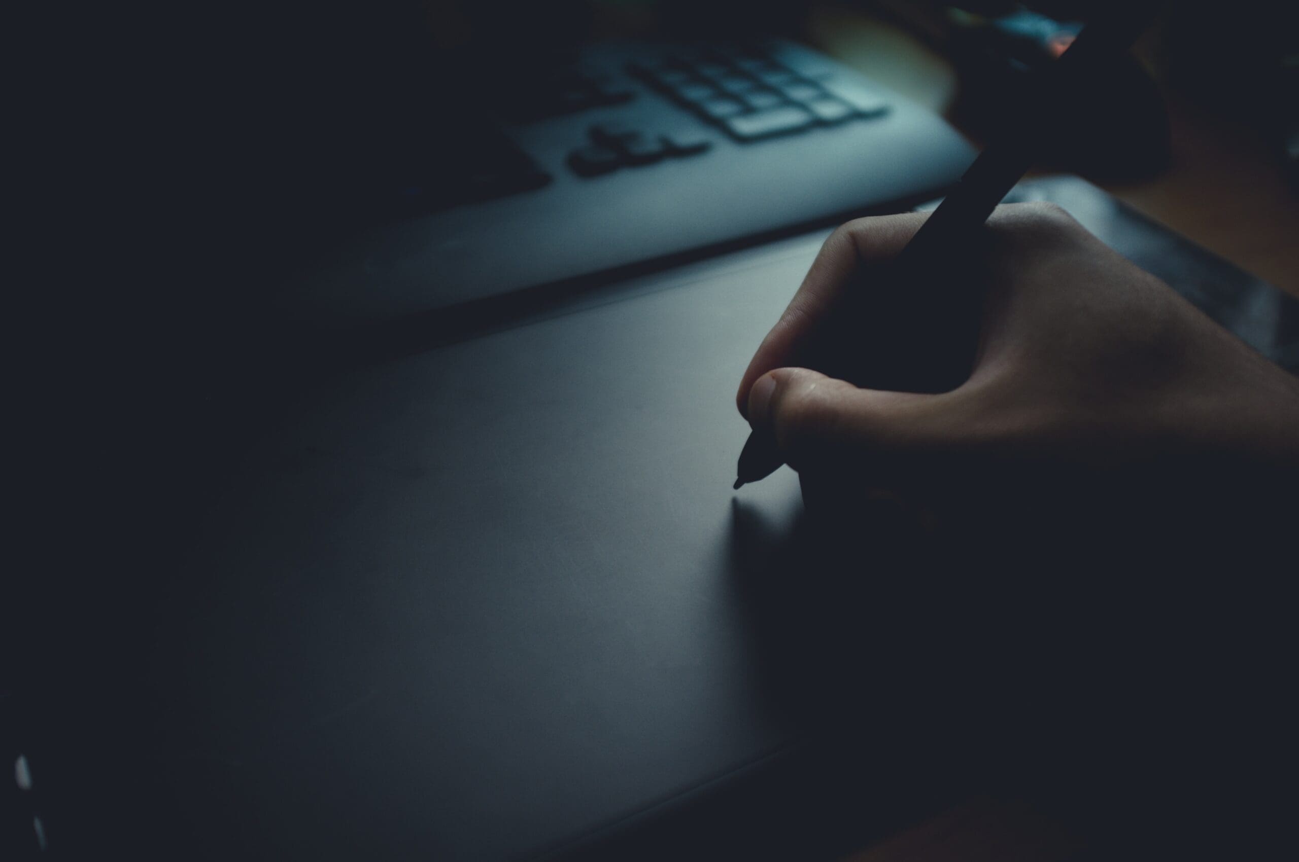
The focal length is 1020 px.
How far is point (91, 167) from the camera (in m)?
0.382
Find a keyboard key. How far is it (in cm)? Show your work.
Location: (769, 122)
Opposite edges: (726, 129), (811, 117)
Span in the image = sqrt((811 - 726)^2 + (129 - 117)^2) = 86 px
Real span: about 3.8 cm
Depth = focal length * real span / span in the image = 1020 * 3.8 / 86 = 45.1 cm
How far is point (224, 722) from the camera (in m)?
0.242
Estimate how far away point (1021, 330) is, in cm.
27.6
